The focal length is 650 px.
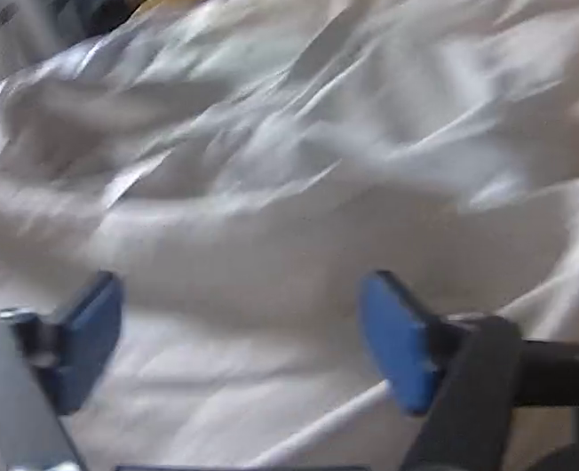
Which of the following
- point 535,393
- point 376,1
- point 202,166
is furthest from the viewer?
point 376,1

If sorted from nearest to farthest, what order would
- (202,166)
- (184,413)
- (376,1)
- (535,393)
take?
1. (535,393)
2. (184,413)
3. (202,166)
4. (376,1)

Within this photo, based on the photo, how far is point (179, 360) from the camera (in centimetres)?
21.9

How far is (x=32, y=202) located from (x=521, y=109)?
21.6 cm

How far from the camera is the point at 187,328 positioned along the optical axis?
0.747 ft

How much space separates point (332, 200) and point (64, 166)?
196mm

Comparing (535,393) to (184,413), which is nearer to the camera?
(535,393)

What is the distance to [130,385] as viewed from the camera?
0.216 meters

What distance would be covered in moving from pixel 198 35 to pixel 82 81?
10.3cm

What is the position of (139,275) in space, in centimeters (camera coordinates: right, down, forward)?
(-5.5, 1.5, 24.1)

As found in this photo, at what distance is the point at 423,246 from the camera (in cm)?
20.8

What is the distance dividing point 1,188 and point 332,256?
178 millimetres

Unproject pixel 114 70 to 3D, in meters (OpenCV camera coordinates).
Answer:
(-0.128, -0.119, 0.462)

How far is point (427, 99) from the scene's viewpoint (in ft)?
0.981

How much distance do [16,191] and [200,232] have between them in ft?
0.396

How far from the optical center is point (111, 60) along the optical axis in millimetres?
468

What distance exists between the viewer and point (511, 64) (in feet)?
1.091

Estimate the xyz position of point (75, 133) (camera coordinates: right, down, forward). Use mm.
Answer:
(-126, -58, 374)

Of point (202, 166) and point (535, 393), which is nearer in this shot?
point (535, 393)

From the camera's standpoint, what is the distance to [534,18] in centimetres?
36.3

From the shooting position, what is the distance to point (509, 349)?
0.087 m

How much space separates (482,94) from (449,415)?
230 millimetres

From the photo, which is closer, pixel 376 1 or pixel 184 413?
pixel 184 413
